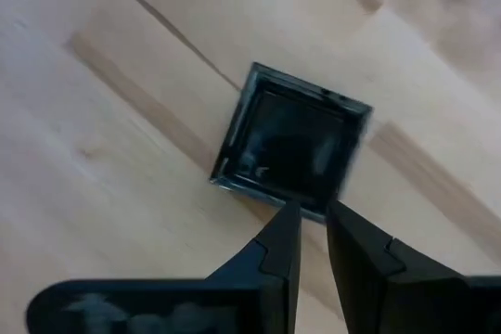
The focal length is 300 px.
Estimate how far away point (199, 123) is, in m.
0.16
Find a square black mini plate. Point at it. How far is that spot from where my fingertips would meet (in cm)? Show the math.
Where the fingertips would meet: pixel (320, 216), depth ≈ 10.9 cm
Square black mini plate: pixel (296, 128), depth ≈ 15.1 cm
Forward = object depth − fingertip depth = 15.1 − 10.9 = 4.2 cm
Right of the fingertips ≈ -0.8 cm
Down from the fingertips ≈ -3.7 cm
Distance = √(forward² + right² + down²) = √(4.2² + (-0.8)² + (-3.7)²) = 5.7 cm
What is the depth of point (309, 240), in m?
0.16
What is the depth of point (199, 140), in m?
0.16
